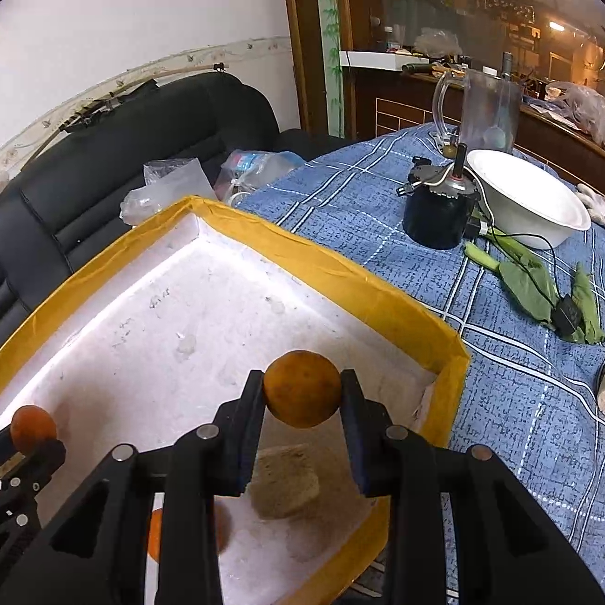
width of the small orange at <302, 385>: 2.9 cm.
closest between the blue checked cloth at <506, 385> and the small orange at <302, 385>: The small orange.
